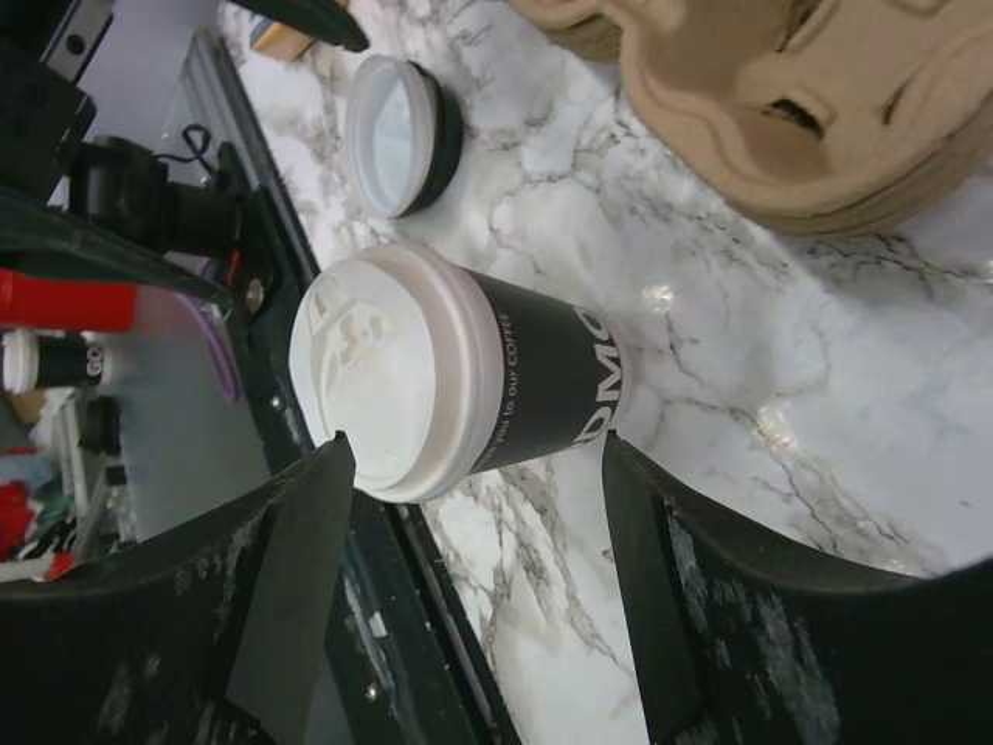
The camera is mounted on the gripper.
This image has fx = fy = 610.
- Which is closer to your fingertips, the lid seen at (391, 115) or the cup seen at (453, 373)?
A) the lid B) the cup
- B
